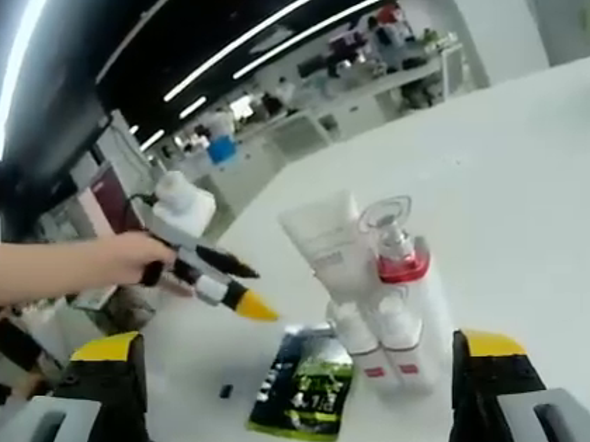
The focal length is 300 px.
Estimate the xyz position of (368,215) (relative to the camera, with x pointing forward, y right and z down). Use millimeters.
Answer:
(208, 53, -4)

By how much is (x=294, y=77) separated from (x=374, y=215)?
15.069 ft

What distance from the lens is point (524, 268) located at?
25.8cm

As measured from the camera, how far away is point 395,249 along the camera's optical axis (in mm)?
197

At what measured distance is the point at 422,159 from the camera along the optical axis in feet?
2.148

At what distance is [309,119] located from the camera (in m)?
2.005

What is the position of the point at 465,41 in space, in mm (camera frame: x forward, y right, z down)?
(2093, 1620, -1679)

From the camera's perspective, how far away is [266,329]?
0.425 meters

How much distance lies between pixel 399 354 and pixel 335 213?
4.57 inches

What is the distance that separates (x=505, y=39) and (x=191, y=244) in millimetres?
2935

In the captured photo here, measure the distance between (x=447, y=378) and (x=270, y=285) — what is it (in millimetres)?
362

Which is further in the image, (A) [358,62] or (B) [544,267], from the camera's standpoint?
(A) [358,62]

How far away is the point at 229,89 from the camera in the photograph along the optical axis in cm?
433.5

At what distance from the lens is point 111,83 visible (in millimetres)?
3677

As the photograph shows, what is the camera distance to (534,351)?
0.180m

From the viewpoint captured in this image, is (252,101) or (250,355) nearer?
(250,355)

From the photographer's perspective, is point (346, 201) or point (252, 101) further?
point (252, 101)
